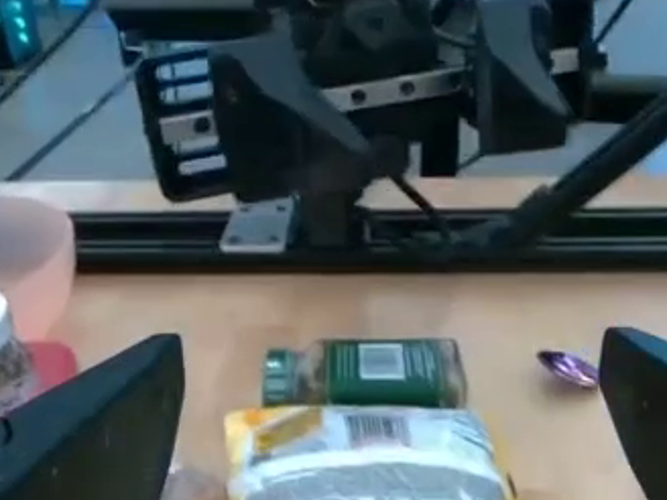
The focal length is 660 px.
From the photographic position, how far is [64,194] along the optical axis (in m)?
0.637

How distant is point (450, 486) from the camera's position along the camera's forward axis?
11.04 inches

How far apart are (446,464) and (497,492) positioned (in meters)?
0.026

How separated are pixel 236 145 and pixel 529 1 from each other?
12.0cm

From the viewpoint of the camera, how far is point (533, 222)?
0.493 meters

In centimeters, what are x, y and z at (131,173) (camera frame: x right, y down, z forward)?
(-86.0, -32.4, 277.7)

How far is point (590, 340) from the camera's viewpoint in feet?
1.417

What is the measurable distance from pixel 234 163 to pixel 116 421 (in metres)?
0.167

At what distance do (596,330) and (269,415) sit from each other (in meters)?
0.234

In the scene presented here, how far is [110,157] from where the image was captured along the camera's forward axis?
2958 millimetres

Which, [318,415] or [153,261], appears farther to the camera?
[153,261]

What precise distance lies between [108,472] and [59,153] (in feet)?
10.668

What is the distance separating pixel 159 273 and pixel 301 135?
34.0cm

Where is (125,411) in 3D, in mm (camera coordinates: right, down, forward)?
(-27, 20, 83)

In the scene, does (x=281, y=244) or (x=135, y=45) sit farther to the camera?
(x=135, y=45)

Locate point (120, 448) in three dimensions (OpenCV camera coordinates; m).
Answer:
(-0.027, 0.025, 0.083)

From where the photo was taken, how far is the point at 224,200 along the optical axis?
0.602 metres

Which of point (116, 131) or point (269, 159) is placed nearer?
point (269, 159)

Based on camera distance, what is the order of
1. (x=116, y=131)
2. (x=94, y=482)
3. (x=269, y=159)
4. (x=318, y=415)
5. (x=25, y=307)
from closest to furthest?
(x=94, y=482) → (x=269, y=159) → (x=318, y=415) → (x=25, y=307) → (x=116, y=131)

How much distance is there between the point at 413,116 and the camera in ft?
0.876

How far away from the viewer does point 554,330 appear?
44.4 centimetres

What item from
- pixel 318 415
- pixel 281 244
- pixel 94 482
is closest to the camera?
pixel 94 482

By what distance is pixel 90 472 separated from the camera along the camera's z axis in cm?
7.5
